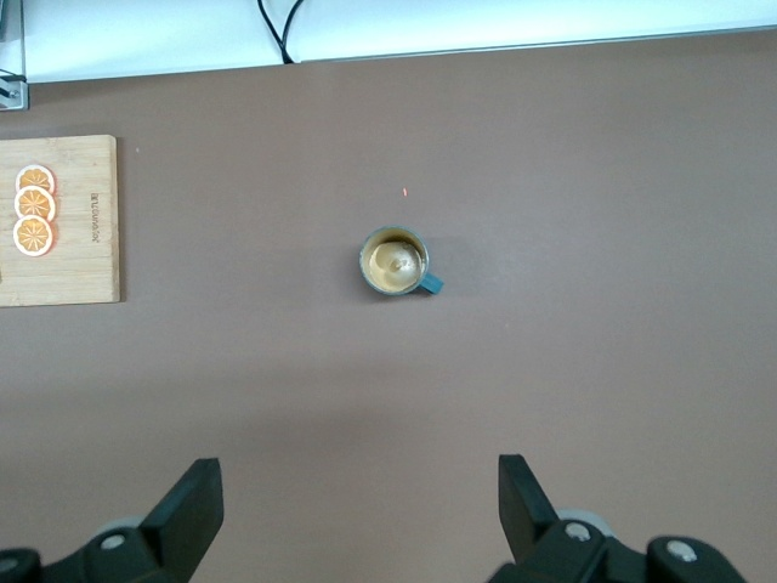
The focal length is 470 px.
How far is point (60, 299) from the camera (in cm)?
65.5
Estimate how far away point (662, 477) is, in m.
0.621
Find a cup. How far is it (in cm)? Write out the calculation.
Pixel: (395, 255)
Opposite edges: (401, 226), (401, 294)
Size in the image = 294 − 226 = 68 px
True size ≈ 9.0 cm
Distance = focal length × true size / size in the image = 470 × 9.0 / 68 = 62.2 cm
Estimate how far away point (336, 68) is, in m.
0.658
